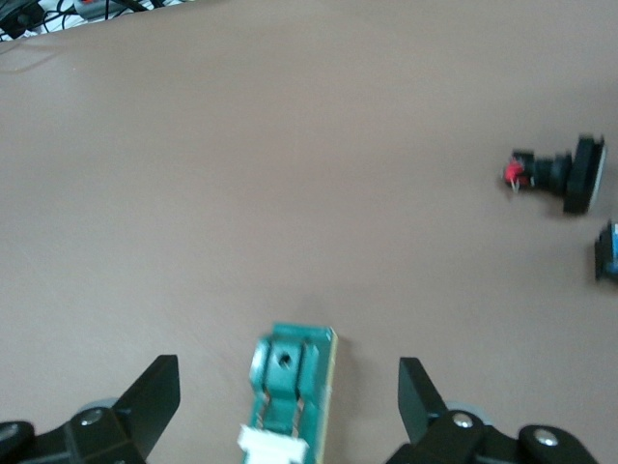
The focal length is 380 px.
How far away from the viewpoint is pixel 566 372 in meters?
0.237

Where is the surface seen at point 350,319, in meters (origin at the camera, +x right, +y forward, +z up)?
(0.029, 0.286, -0.063)

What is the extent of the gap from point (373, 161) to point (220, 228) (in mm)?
158

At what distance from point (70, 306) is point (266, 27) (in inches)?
16.35

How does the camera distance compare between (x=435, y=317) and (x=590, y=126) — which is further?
(x=590, y=126)

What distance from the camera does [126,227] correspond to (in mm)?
386

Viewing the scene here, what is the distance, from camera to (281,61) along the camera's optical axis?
459 mm

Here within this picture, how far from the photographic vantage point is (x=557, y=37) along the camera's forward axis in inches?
14.66

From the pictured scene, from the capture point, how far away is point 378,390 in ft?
0.842

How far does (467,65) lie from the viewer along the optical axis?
0.384m

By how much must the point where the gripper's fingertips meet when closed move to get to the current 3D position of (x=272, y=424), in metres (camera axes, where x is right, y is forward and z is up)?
(-0.014, 0.063, -0.053)

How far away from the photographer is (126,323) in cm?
33.1

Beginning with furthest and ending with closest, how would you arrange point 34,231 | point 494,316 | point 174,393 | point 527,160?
point 34,231
point 527,160
point 494,316
point 174,393

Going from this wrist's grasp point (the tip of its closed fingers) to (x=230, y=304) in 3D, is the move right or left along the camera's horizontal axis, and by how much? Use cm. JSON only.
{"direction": "left", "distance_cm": 5.9}

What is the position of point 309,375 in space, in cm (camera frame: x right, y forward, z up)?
(-0.2, 22.6, -8.4)

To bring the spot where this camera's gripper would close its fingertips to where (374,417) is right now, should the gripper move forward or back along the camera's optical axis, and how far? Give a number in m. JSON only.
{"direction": "forward", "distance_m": 0.085}

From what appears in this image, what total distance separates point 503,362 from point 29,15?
0.943 meters

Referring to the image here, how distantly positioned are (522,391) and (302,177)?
247 millimetres

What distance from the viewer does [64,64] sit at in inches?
23.04

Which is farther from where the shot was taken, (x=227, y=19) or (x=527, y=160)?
(x=227, y=19)

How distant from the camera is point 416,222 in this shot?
12.27 inches

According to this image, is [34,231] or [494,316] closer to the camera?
[494,316]

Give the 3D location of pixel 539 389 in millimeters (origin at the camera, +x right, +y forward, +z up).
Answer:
(145, 236, -97)

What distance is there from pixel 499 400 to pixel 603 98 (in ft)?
0.912

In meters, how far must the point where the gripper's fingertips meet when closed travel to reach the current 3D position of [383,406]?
0.117

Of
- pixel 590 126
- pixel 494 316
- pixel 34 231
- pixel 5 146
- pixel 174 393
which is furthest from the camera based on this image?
pixel 5 146

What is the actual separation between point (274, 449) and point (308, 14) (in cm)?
50.1
